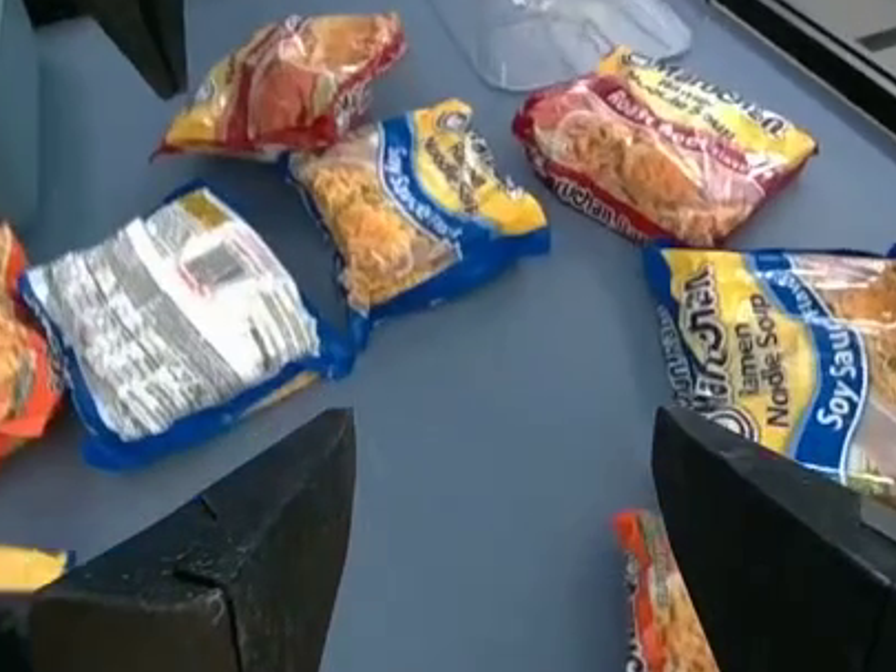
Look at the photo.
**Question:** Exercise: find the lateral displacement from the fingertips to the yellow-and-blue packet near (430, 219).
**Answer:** 0.9 inches to the left

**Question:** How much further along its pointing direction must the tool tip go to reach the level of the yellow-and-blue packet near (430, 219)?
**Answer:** 9.2 inches

